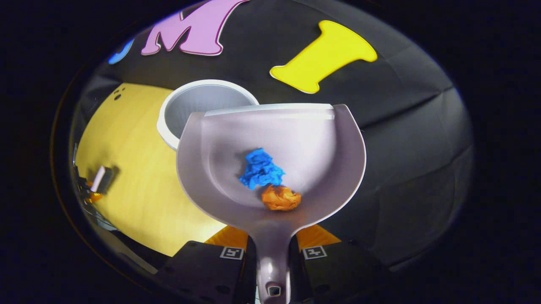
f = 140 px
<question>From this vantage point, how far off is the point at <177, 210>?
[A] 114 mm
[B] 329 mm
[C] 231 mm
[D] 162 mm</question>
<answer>B</answer>
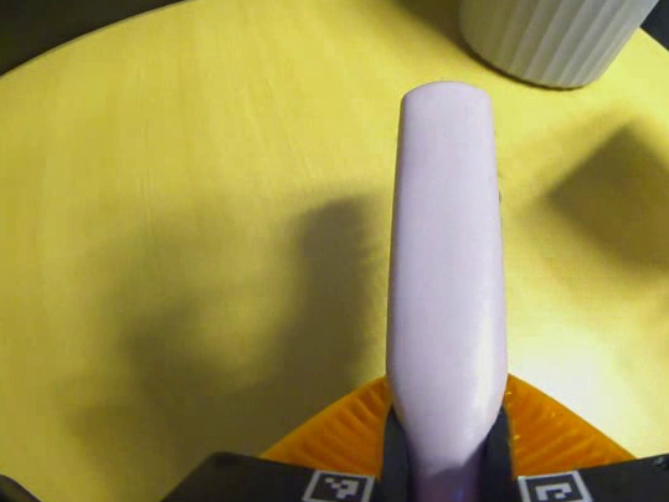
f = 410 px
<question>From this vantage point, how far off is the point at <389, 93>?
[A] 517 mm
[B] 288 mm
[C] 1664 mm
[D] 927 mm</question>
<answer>B</answer>
